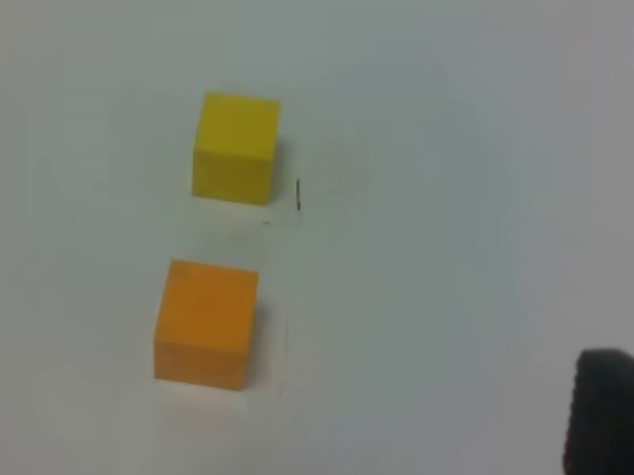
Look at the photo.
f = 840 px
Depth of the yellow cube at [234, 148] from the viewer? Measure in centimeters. I'd estimate 42.2 centimeters.
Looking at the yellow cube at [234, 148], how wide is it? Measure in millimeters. 40 millimeters, roughly.
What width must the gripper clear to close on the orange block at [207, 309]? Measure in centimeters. 4.1 centimeters wide.
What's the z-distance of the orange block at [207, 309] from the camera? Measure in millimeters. That's 367 millimeters.
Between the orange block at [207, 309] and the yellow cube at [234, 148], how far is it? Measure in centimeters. Approximately 9.3 centimeters.
